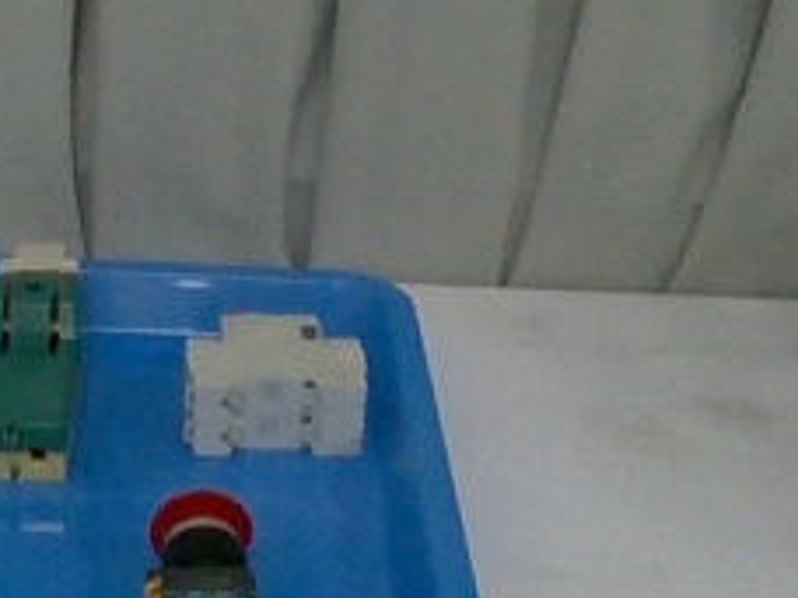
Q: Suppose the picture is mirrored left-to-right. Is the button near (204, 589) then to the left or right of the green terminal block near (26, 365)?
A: left
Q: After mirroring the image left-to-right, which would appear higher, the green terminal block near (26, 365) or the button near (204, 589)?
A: the green terminal block
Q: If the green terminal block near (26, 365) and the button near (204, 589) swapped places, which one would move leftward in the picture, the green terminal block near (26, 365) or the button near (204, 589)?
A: the button
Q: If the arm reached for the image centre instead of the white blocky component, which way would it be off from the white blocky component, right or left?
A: right
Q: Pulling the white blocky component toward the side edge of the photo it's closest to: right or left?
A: left
